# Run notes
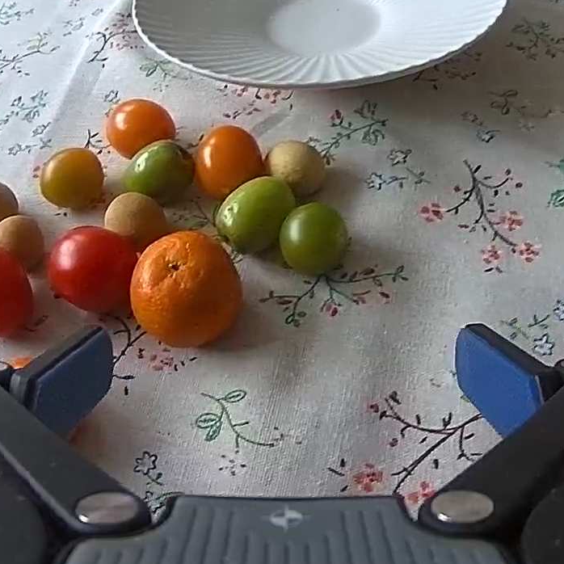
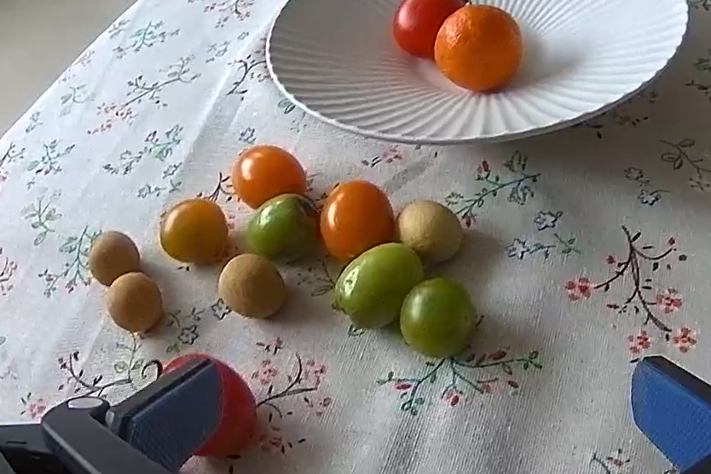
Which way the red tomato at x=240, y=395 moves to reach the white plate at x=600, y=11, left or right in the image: right.
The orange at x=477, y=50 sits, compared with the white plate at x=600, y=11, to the left in the photo.
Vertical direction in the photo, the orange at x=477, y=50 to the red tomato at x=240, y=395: down.
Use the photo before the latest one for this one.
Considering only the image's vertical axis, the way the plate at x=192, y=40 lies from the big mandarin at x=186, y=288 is up.
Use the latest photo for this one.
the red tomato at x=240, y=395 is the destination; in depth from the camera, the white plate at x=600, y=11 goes closer
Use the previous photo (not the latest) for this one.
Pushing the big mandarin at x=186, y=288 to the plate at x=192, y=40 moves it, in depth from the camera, farther
